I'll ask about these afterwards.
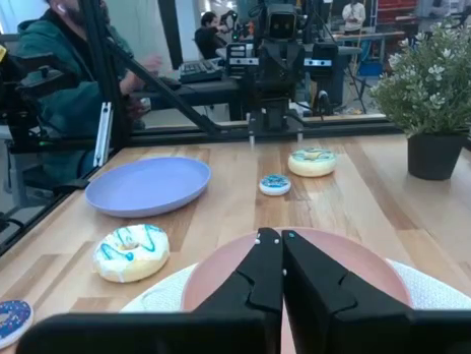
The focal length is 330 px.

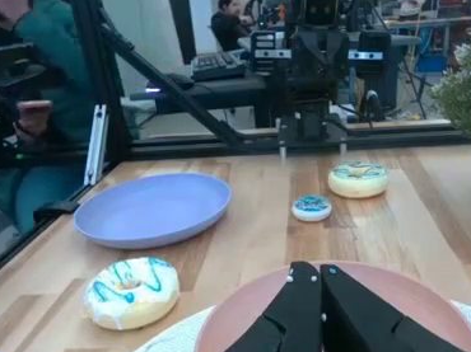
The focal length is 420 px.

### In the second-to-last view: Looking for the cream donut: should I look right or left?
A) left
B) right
A) left

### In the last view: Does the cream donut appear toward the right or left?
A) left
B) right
A) left

